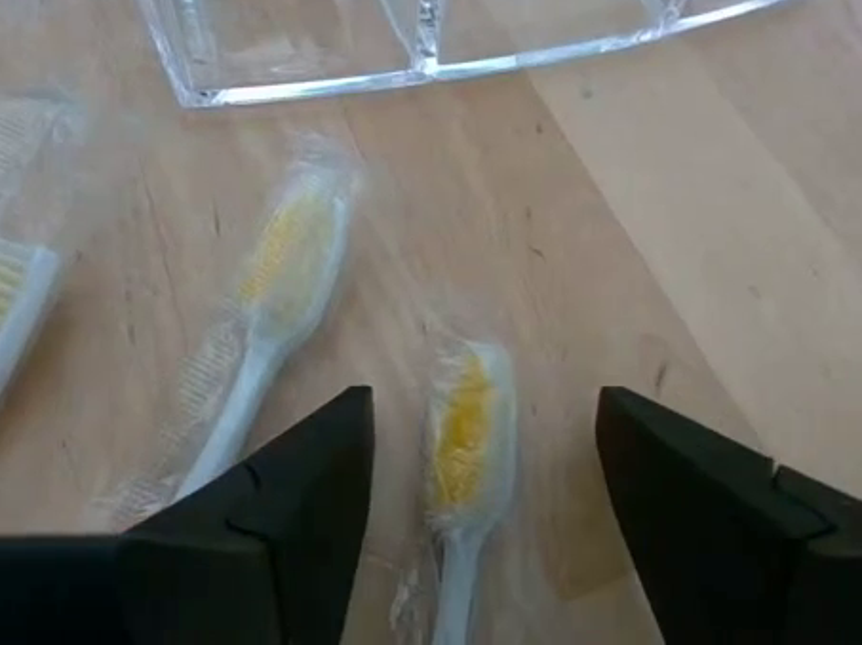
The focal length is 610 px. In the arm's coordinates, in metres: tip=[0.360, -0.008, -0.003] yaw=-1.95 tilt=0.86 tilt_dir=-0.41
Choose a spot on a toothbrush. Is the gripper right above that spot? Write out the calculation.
Toothbrush: at (470, 419)
Going straight down, the gripper lands at: (483, 415)
Gap right in the image ~ -0.003 m
Gap up in the image ~ -0.001 m
Image right, in the arm's axes = (cos(yaw), sin(yaw)) = (cos(-1.95), sin(-1.95)) = (-0.370, -0.929)
Image up, in the arm's axes = (-sin(yaw), cos(yaw)) = (0.929, -0.370)
Move = gap right * image right + gap up * image up = -0.003 * (-0.370, -0.929) + (-0.001) * (0.929, -0.370) = (0.000, 0.003) m
New position = tip + move = (0.360, -0.008) + (0.000, 0.003) = (0.360, -0.005) m
Distance to move = sqrt(0.000**2 + 0.003**2) = 0.003 m
Lined up (within 0.02 m)? 0.003 < 0.02, so yes
